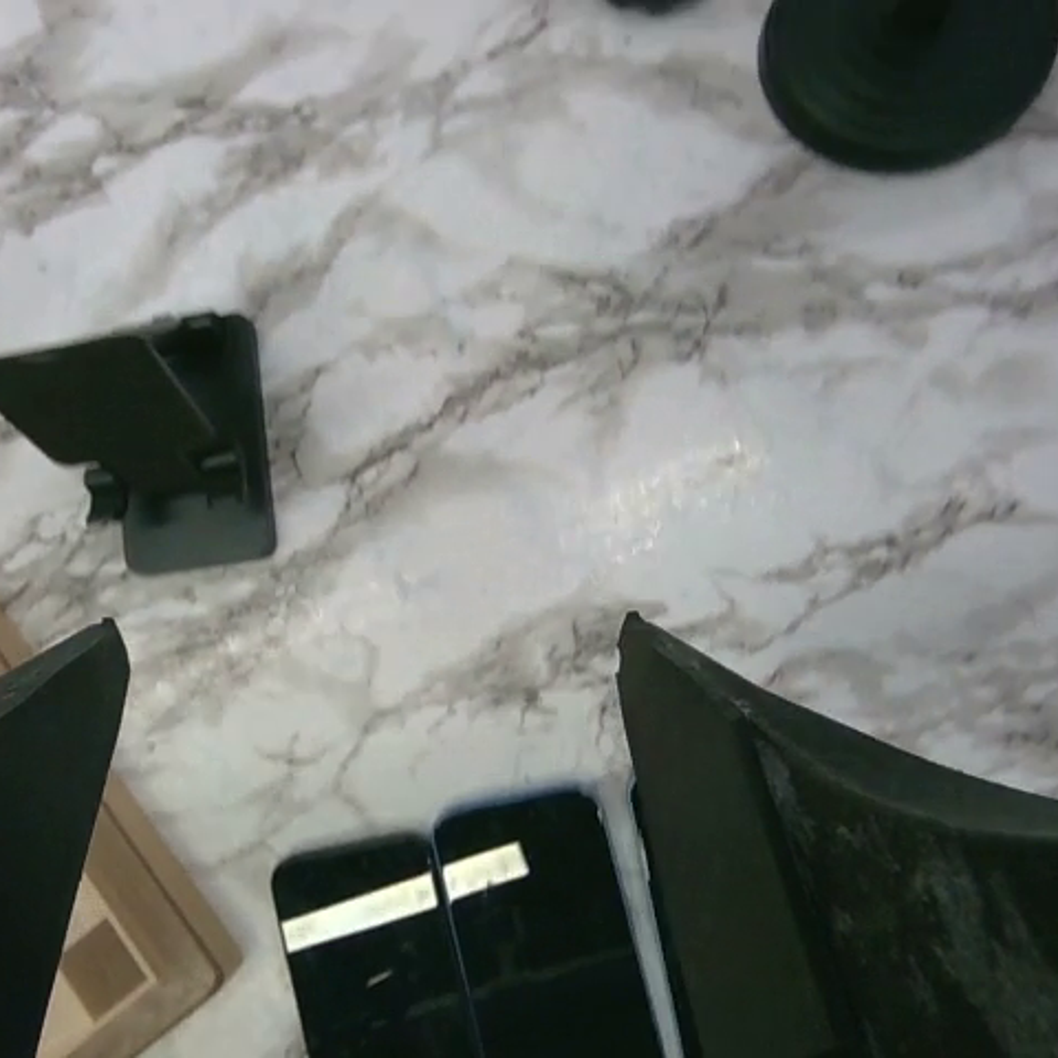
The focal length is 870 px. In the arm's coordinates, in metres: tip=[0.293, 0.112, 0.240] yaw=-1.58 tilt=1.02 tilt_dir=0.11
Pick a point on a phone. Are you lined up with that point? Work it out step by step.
Phone: at (366, 937)
Where the gripper would land if it went straight down: (495, 652)
Offset right in the image ≈ -0.056 m
Offset up in the image ≈ -0.118 m
Image right, in the arm's axes = (cos(yaw), sin(yaw)) = (cos(-1.58), sin(-1.58)) = (-0.009, -1.000)
Image up, in the arm's axes = (-sin(yaw), cos(yaw)) = (1.000, -0.009)
Move = offset right · image right + offset up · image up = -0.056 · (-0.009, -1.000) + (-0.118) · (1.000, -0.009) = (-0.117, 0.057) m
Target = tip + move = (0.293, 0.112) + (-0.117, 0.057) = (0.176, 0.169) m
Distance to move = √((-0.117)² + 0.057²) = 0.130 m
Lined up (within 0.02 m)? 0.130 ≥ 0.02, so no
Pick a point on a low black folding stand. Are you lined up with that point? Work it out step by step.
Low black folding stand: at (150, 406)
Where the gripper would land if it went straight down: (495, 652)
Offset right in the image ≈ -0.113 m
Offset up in the image ≈ 0.088 m
Image right, in the arm's axes = (cos(yaw), sin(yaw)) = (cos(-1.58), sin(-1.58)) = (-0.009, -1.000)
Image up, in the arm's axes = (-sin(yaw), cos(yaw)) = (1.000, -0.009)
Move = offset right · image right + offset up · image up = -0.113 · (-0.009, -1.000) + 0.088 · (1.000, -0.009) = (0.089, 0.112) m
Target = tip + move = (0.293, 0.112) + (0.089, 0.112) = (0.382, 0.224) m
Distance to move = √(0.089² + 0.112²) = 0.143 m
Lined up (within 0.02 m)? 0.143 ≥ 0.02, so no
